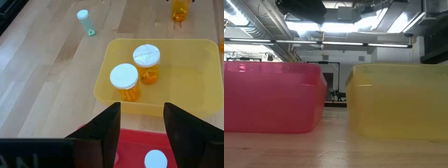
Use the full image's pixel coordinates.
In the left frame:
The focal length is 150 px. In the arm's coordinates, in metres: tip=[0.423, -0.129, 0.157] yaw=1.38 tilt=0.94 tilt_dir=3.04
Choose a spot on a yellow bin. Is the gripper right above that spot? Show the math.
Yellow bin: at (201, 100)
Where the gripper would land: (147, 152)
Offset right in the image ≈ 0.102 m
Offset up in the image ≈ 0.082 m
Image right, in the arm's axes = (cos(yaw), sin(yaw)) = (cos(1.38), sin(1.38)) = (0.190, 0.982)
Image up, in the arm's axes = (-sin(yaw), cos(yaw)) = (-0.982, 0.190)
Move = offset right · image right + offset up · image up = 0.102 · (0.190, 0.982) + 0.082 · (-0.982, 0.190) = (-0.061, 0.116) m
Goal = tip + move = (0.423, -0.129) + (-0.061, 0.116) = (0.362, -0.013) m
Length of the move = √((-0.061)² + 0.116²) = 0.131 m
Lined up (within 0.02 m)? 0.131 ≥ 0.02, so no
